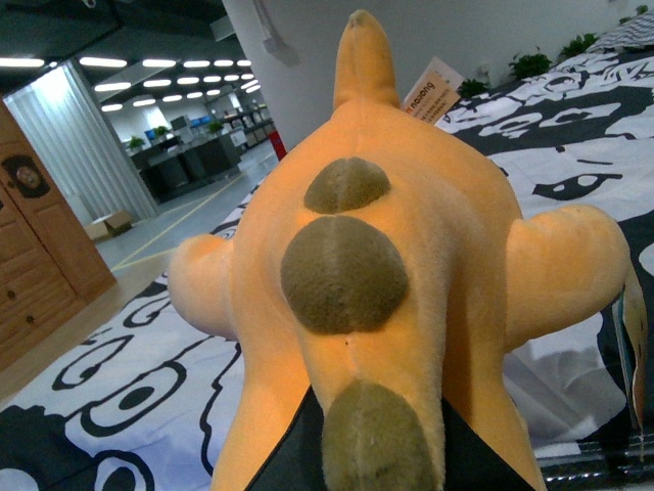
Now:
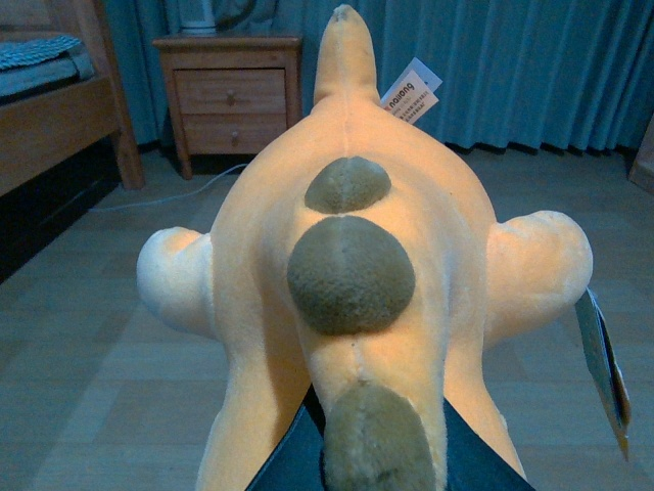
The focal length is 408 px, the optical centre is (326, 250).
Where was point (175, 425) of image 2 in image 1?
out of view
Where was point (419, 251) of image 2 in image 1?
moved
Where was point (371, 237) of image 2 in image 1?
moved
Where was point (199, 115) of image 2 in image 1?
hidden
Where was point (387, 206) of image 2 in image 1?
moved
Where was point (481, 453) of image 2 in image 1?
on the gripper
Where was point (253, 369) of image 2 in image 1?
moved
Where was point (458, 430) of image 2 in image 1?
on the gripper
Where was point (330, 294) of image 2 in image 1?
moved
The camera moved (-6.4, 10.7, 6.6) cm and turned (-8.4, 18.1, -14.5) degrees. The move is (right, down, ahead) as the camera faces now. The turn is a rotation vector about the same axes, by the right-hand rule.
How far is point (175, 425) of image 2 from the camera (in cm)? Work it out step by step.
Match in image 1: out of view, so can't triangulate
Depth by eye ~ 70.0 cm
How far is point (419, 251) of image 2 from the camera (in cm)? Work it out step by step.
Match in image 1: it moved, so can't triangulate
Depth by eye ~ 7.7 cm
